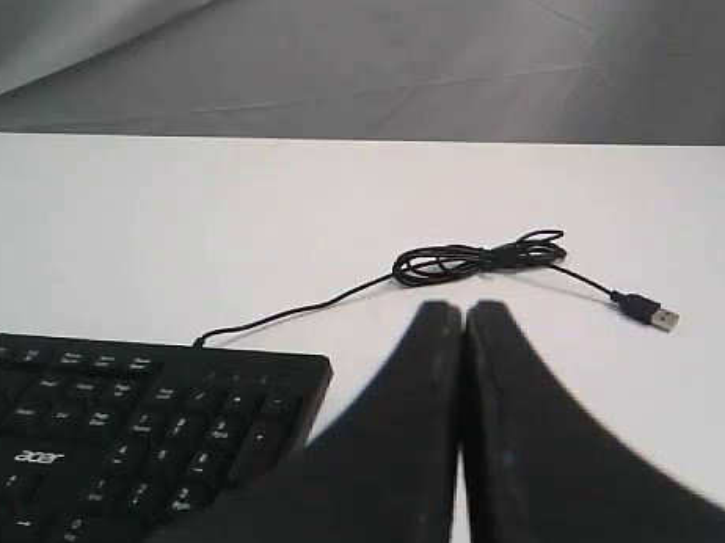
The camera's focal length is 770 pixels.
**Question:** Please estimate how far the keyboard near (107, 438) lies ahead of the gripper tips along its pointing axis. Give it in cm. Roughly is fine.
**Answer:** 19 cm.

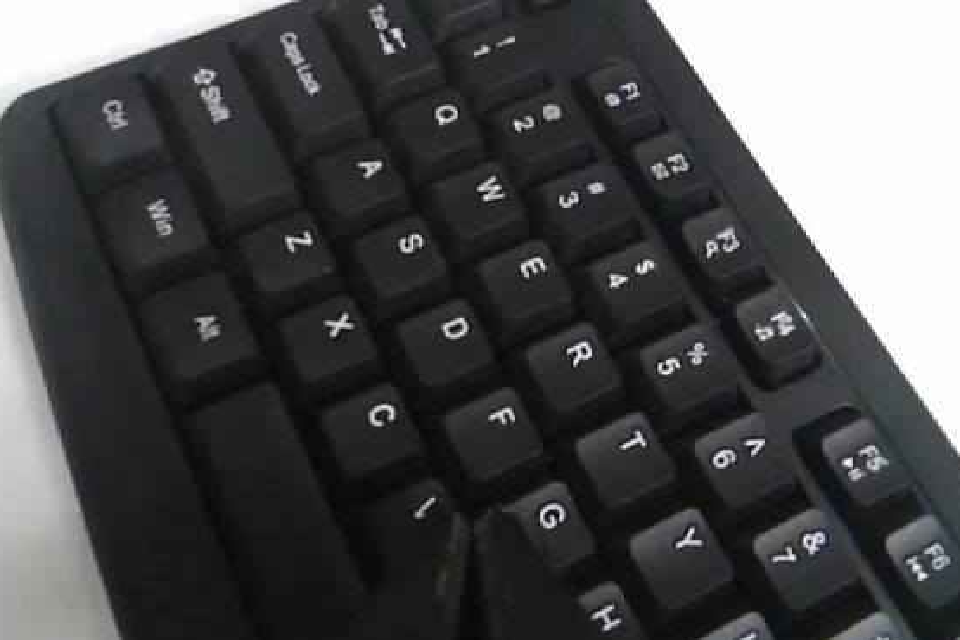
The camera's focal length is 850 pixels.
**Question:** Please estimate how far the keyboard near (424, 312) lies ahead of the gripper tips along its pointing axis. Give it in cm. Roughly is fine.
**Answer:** 5 cm.

